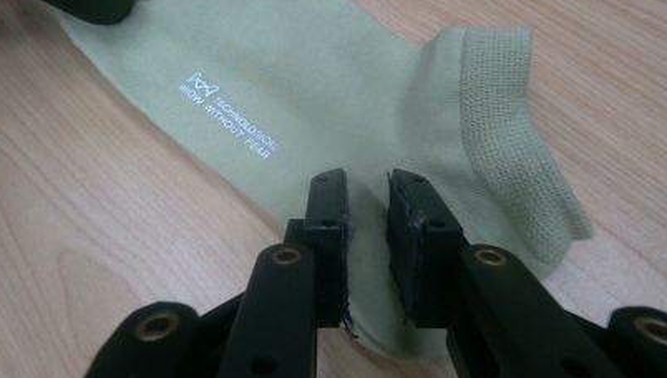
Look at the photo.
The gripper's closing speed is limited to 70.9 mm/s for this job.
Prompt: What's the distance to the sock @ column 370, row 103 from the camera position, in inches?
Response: about 4.8 inches

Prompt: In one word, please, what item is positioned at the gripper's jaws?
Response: Sock

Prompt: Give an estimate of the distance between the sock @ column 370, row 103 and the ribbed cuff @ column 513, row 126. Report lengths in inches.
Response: about 1.8 inches

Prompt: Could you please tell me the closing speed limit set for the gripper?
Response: 70.9 mm/s

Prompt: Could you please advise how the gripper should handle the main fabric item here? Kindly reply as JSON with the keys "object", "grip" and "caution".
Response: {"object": "pale green sock", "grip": "pinch a fold of the fabric gently between the jaws", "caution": "avoid snagging or overstretching the knit"}

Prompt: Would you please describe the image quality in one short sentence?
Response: The image is slightly soft and grainy, but the main details are still clear.

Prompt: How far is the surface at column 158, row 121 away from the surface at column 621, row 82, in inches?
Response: about 6.4 inches

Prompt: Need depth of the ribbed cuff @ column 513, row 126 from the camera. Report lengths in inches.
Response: about 4.0 inches

